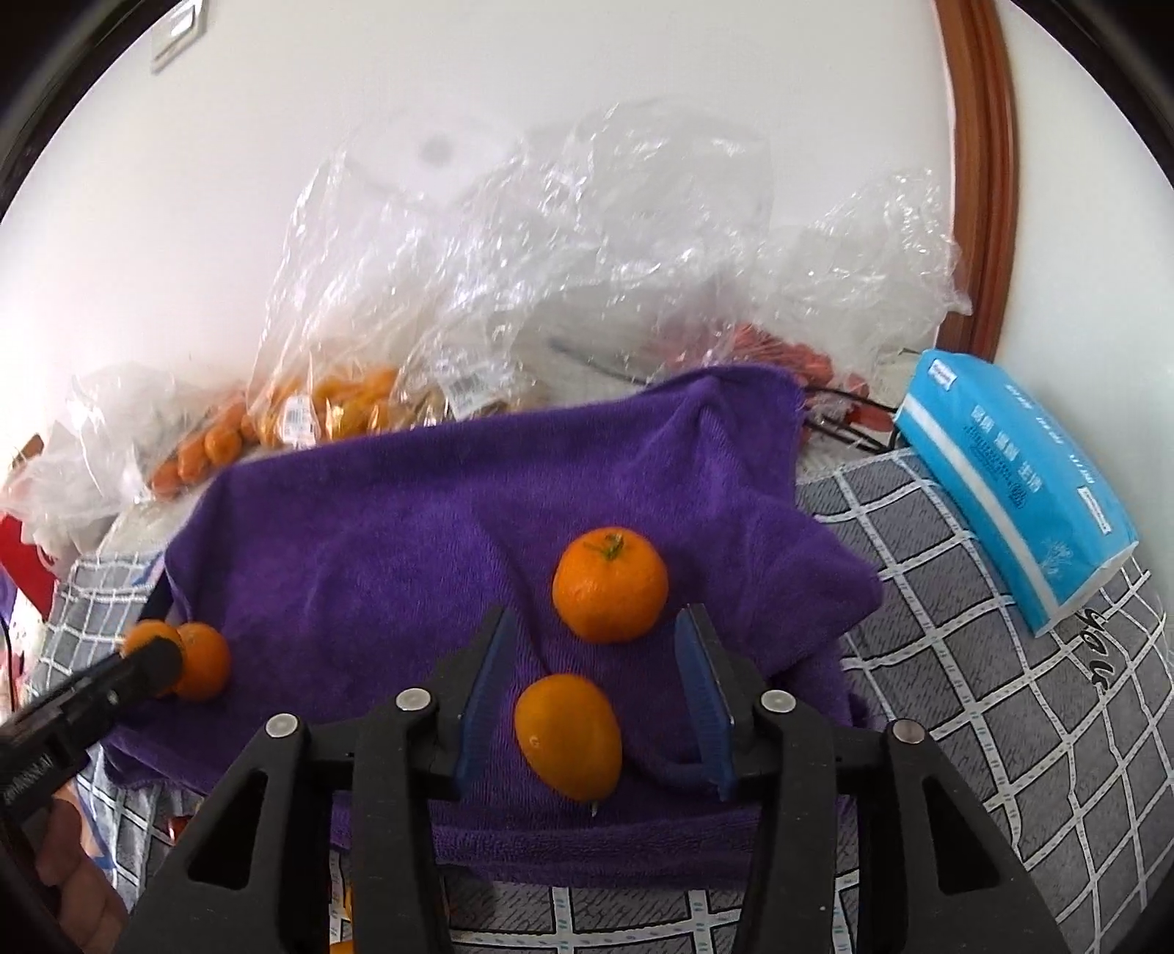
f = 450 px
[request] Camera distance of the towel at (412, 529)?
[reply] 22.5 centimetres
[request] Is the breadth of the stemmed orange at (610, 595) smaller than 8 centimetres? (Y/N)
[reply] Y
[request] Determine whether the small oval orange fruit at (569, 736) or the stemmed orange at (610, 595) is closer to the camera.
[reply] The small oval orange fruit
